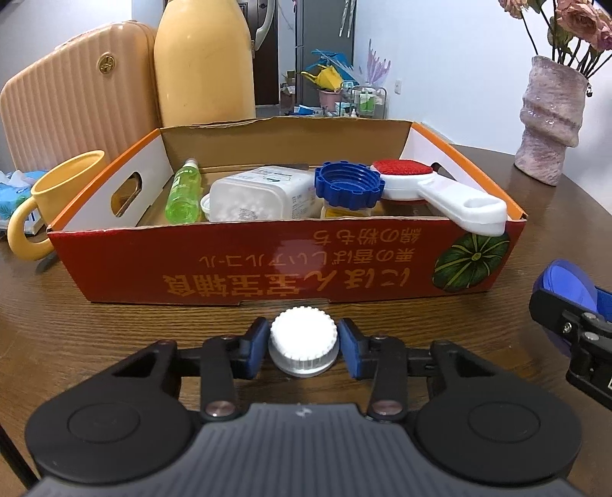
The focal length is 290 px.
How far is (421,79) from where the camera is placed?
3.889ft

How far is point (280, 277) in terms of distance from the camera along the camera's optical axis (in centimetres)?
16.4

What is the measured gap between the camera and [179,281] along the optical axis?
163mm

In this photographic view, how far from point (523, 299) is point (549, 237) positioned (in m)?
0.149

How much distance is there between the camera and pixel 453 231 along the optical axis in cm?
14.6

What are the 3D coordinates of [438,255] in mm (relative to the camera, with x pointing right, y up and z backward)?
(80, 0, -159)

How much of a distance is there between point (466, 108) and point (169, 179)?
3.617 ft

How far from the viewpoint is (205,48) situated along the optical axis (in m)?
0.266

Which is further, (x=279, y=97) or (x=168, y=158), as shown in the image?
(x=279, y=97)

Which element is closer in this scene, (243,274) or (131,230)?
(131,230)

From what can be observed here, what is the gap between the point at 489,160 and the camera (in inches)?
17.47

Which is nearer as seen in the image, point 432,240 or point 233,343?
point 233,343

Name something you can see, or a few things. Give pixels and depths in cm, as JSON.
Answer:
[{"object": "tabletop", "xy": [95, 317], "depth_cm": 16.9}, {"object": "cardboard box", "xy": [244, 263], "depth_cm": 15.5}]

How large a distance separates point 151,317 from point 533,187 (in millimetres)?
567

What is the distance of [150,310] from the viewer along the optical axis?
178 millimetres

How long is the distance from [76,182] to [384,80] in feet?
6.572

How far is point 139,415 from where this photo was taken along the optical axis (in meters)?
0.050

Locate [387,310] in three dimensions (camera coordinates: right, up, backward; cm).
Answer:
(5.5, -3.7, -18.2)
